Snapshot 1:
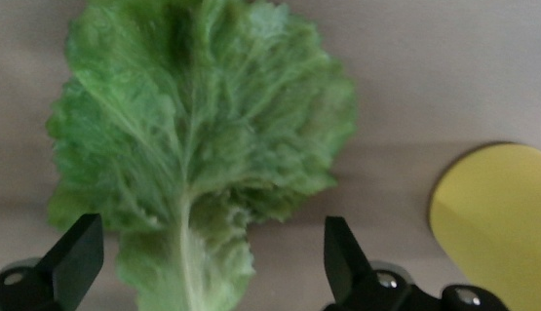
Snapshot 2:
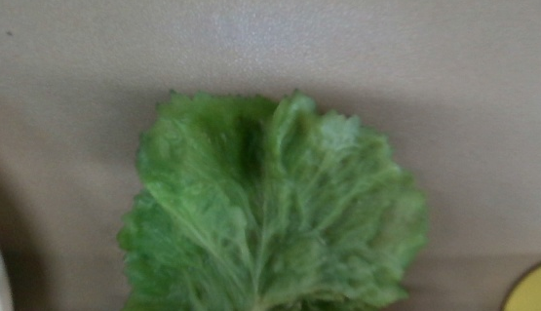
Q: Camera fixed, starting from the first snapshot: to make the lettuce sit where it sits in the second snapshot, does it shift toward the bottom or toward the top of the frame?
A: toward the bottom
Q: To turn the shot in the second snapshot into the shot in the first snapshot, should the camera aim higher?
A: no
